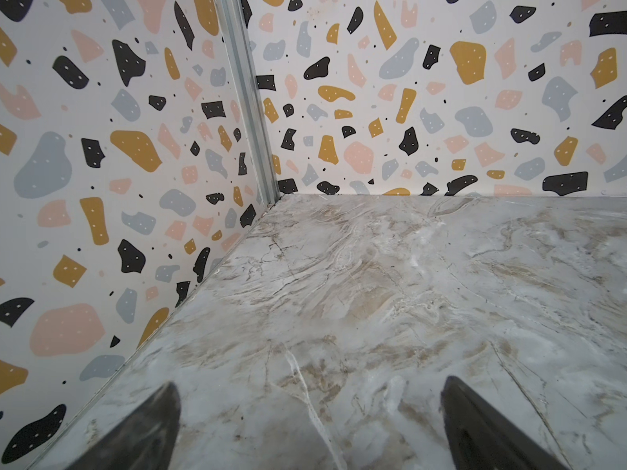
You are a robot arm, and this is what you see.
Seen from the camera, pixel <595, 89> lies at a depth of 0.378 meters.
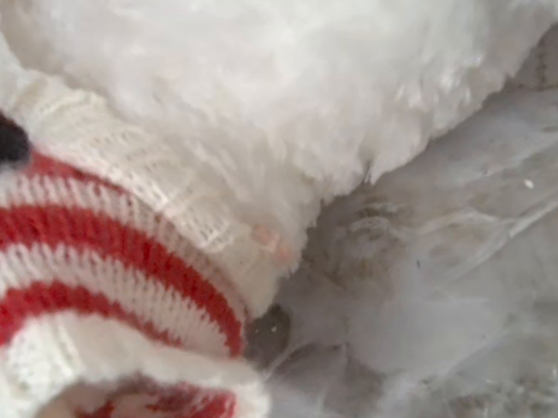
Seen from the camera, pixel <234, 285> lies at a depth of 0.117 meters.
